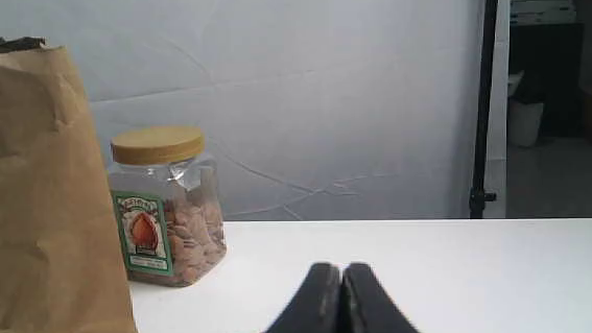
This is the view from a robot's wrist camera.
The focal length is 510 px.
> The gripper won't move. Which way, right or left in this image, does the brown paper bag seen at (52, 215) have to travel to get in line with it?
Right.
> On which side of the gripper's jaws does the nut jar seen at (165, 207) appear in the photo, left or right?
Left.
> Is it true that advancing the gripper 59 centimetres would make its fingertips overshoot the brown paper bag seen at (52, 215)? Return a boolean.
True
